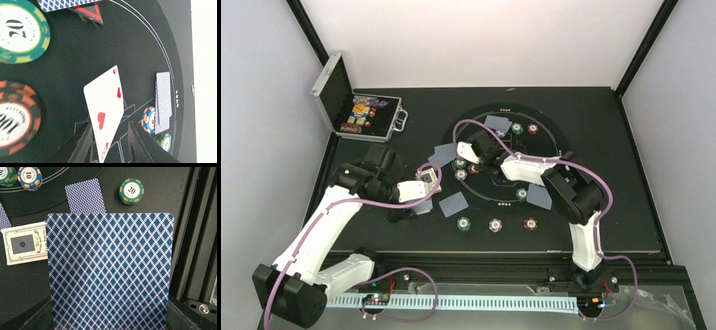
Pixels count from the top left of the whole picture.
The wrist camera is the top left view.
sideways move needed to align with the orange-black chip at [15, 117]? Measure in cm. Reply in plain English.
Relative to the jaws, the side-to-side position of the orange-black chip at [15, 117] is 6.1 cm left.
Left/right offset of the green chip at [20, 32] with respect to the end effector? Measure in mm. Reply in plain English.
Seen from the wrist camera, the green chip at [20, 32] is offset from the fingertips by 55 mm left.
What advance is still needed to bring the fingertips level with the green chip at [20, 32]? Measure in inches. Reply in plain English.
Along the tool axis, the green chip at [20, 32] sits beyond the tool tip by 0.5 in.
